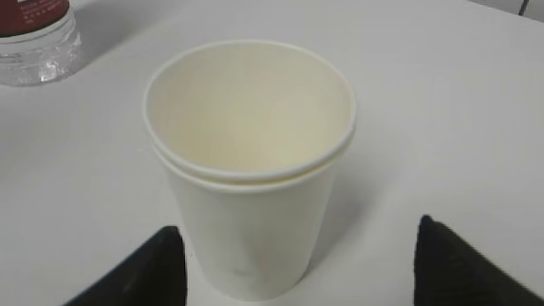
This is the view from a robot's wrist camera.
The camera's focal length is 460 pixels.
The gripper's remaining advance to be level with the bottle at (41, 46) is 18.4 cm.
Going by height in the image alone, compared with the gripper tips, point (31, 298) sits lower.
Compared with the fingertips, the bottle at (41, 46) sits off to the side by 15.0 cm to the left.
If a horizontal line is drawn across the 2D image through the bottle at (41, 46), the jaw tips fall below it.
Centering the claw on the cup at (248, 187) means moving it 1.5 cm to the left and 1.1 cm up.
